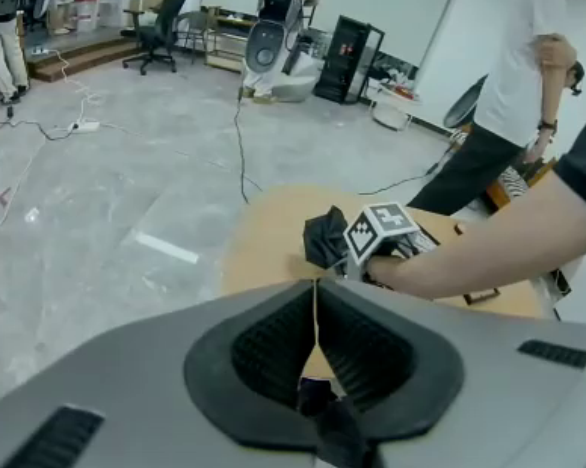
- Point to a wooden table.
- <265, 246>
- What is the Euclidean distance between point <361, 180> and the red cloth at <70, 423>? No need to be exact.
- No red cloth visible
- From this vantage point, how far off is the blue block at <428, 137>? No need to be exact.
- No blue block in this image
